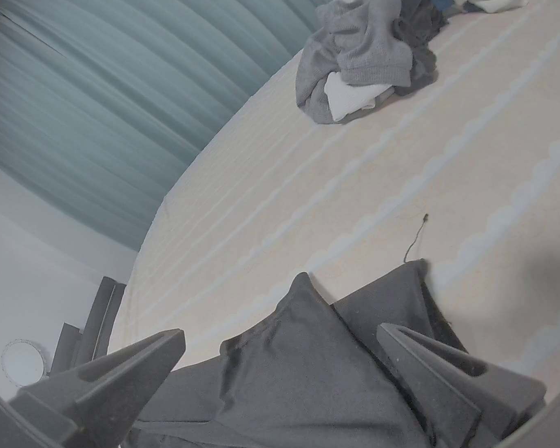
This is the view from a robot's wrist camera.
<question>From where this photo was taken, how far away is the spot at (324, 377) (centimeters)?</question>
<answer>Looks like 12.8 cm.</answer>
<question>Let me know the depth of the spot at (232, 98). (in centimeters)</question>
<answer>132.3 cm or so.</answer>
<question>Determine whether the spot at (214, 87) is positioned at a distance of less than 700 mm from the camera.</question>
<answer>Nope</answer>
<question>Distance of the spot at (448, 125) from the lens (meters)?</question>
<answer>Maybe 0.166 m.</answer>
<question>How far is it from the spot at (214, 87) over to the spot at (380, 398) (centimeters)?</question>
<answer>About 163.4 cm, straight-line.</answer>
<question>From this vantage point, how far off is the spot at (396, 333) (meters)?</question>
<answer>Its depth is about 0.077 m.</answer>
